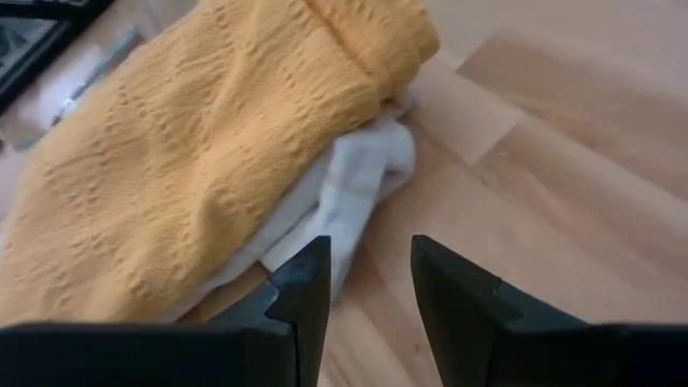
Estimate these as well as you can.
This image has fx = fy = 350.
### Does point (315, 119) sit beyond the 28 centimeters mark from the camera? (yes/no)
no

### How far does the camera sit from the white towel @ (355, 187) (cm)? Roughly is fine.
approximately 16 centimeters

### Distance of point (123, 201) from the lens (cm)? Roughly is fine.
approximately 18 centimeters

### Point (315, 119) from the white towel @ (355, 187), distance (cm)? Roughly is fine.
approximately 3 centimeters

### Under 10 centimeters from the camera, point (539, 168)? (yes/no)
no

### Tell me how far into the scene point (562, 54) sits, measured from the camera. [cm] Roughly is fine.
approximately 19 centimeters

